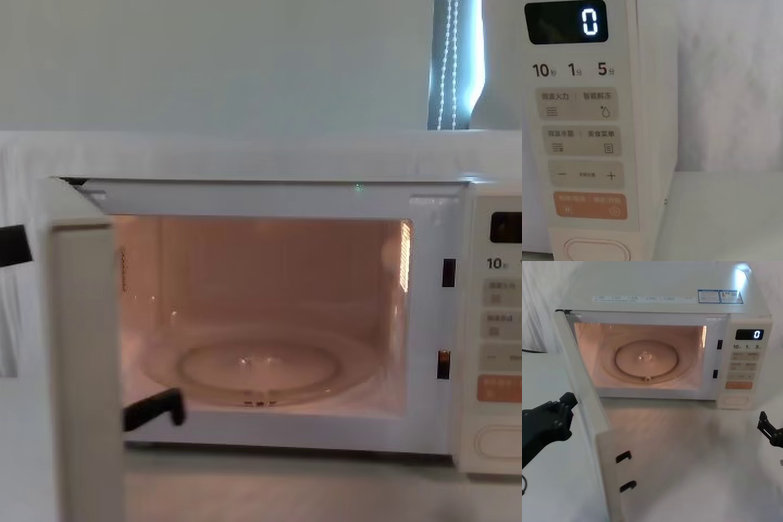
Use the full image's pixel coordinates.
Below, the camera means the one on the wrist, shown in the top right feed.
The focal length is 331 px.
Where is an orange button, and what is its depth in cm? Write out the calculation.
Pixel: (590, 206)
Edge pixels: (555, 203), (627, 206)
Apparent size = √((627 − 555)² + (206 − 203)²) = 72 px
True size ≈ 5.8 cm
Depth = focal length × true size / apparent size = 331 × 5.8 / 72 = 26.7 cm
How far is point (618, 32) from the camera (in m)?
0.202
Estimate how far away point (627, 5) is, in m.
0.196
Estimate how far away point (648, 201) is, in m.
0.271
